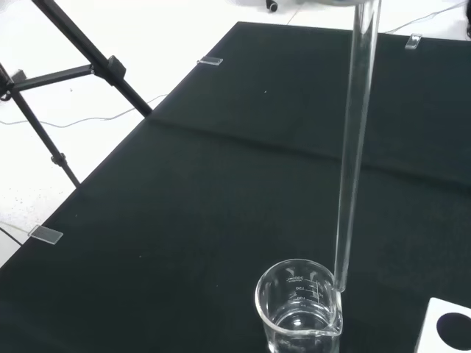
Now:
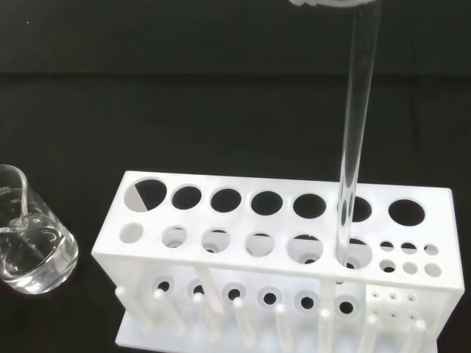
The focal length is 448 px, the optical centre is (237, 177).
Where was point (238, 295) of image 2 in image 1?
out of view
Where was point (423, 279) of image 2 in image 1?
out of view
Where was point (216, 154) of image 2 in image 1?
out of view
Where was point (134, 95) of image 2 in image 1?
[380, 188]
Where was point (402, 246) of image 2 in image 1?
out of view
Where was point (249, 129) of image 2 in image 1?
out of view
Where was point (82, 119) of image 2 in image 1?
[330, 202]
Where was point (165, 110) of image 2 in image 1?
[416, 212]
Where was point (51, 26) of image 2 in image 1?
[291, 100]
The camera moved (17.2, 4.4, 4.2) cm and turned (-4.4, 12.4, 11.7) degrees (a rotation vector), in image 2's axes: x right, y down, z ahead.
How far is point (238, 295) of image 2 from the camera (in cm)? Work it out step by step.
In image 1: out of view, so can't triangulate
Depth by eye: about 36.2 cm
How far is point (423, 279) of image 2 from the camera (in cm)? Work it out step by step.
In image 1: out of view, so can't triangulate
Depth by eye: about 25.8 cm
